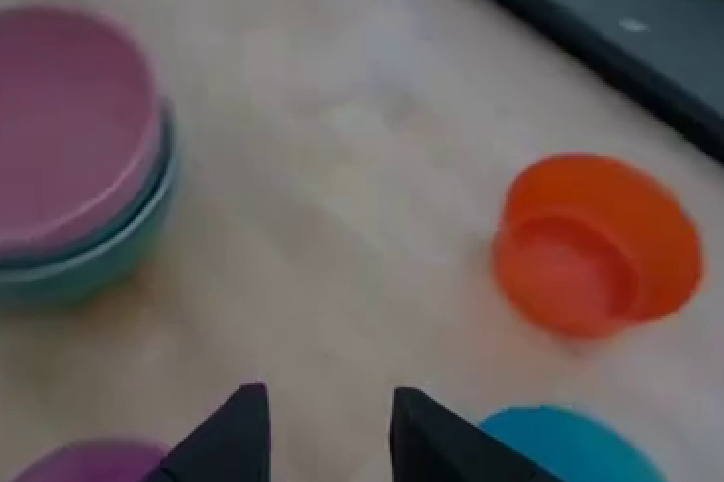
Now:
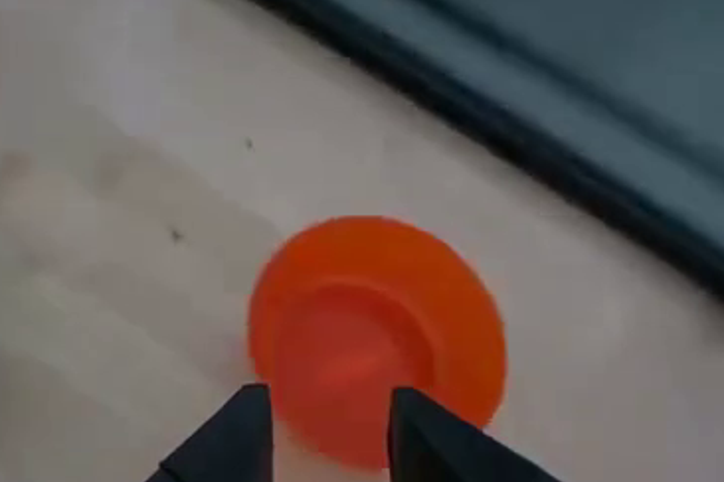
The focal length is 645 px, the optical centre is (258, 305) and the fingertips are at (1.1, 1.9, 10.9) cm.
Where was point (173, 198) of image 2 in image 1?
[439, 136]
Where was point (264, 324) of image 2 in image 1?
[501, 232]
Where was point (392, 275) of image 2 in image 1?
[603, 207]
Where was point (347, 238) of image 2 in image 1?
[568, 171]
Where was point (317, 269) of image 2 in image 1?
[544, 198]
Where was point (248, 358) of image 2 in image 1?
[486, 252]
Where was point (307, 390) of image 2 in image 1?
[528, 280]
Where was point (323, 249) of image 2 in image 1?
[549, 181]
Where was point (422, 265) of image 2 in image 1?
[624, 198]
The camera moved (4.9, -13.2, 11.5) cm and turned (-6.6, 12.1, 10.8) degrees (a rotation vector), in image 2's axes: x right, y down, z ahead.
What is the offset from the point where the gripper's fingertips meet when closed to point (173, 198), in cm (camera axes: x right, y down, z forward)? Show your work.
In image 1: (439, 136)
Lens distortion: small
Corrected for the turn = (439, 136) rotated by (6.6, -12.1, -10.8) degrees = (261, 42)
Shift in y = 42 − 198 = -156 px
Pixels from centre = 42 − 305 = -263 px
Depth = (focal length × move down − pixels from centre × move ahead) / shift = (645 × (-13.2) − (-263) × 11.5) / (-156) = (-8514 − (-3024.5)) / (-156) = -5489.5 / (-156) = 35.2 cm
Right of the camera = (x − centre x) × depth / focal length = (173 − 258) × 35.2 / 645 = -4.6 cm
Down from the camera = (y − centre y) × depth / focal length = (198 − 305) × 35.2 / 645 = -5.8 cm
From the fingertips = (right, down, depth) − fingertips = (-4.6, -5.8, 35.2) − (1.1, 1.9, 10.9) = (-5.7, -7.7, 24.3) cm
Would closing now pinch that exact spot? no
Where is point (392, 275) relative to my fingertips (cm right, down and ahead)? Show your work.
In image 1: (603, 207)
Lens distortion: small
Corrected for the turn = (603, 207) rotated by (6.6, -12.1, -10.8) degrees = (422, 93)
Shift in y = 93 − 275 = -182 px
Pixels from centre = 93 − 305 = -212 px
Depth = (focal length × move down − pixels from centre × move ahead) / shift = (645 × (-13.2) − (-212) × 11.5) / (-182) = (-8514 − (-2438)) / (-182) = -6076 / (-182) = 33.4 cm
Right of the camera = (x − centre x) × depth / focal length = (392 − 258) × 33.4 / 645 = 6.9 cm
Down from the camera = (y − centre y) × depth / focal length = (275 − 305) × 33.4 / 645 = -1.6 cm
From the fingertips = (right, down, depth) − fingertips = (6.9, -1.6, 33.4) − (1.1, 1.9, 10.9) = (5.8, -3.5, 22.5) cm
Would closing now pinch that exact spot? no
